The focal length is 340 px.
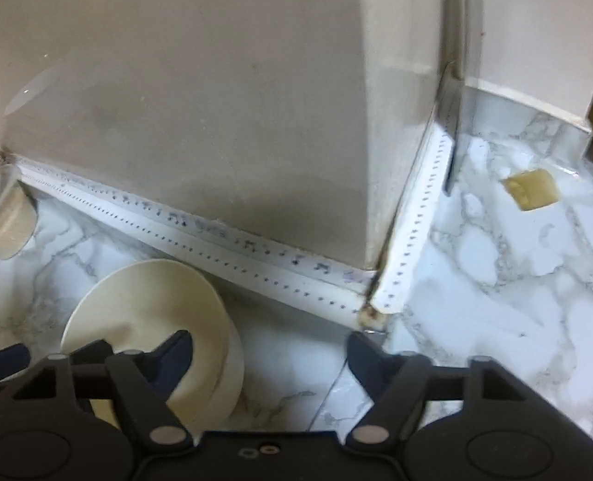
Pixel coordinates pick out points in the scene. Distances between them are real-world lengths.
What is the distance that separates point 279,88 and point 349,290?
106mm

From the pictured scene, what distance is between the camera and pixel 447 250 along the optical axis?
0.24m

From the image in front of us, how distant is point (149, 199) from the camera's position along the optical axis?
207 millimetres

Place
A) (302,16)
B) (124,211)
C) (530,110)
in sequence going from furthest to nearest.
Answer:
(530,110) > (124,211) > (302,16)

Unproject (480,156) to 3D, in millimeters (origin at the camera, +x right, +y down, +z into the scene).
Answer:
(178, -82, 291)

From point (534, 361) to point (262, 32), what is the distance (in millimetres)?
239

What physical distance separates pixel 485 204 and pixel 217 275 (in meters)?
0.22

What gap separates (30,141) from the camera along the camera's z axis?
0.784 feet

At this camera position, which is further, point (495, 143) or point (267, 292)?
point (495, 143)

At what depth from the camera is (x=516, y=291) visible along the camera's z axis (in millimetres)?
212

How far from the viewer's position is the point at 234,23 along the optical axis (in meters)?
0.08

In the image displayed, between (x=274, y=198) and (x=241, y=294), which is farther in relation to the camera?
(x=241, y=294)

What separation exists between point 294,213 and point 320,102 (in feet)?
0.20

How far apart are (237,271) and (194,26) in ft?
0.43

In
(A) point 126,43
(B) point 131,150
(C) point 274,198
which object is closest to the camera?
(A) point 126,43

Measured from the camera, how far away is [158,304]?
0.635 feet

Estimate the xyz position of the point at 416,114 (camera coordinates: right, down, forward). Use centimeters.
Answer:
(5.8, -6.1, 15.1)

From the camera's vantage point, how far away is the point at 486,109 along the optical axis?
27.8 cm

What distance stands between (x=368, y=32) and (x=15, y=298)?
1.277 feet

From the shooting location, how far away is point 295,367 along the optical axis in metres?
0.21

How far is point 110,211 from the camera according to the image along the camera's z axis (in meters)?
0.23

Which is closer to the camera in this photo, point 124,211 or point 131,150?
point 131,150

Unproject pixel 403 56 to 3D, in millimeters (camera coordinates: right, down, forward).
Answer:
(36, -61, 98)
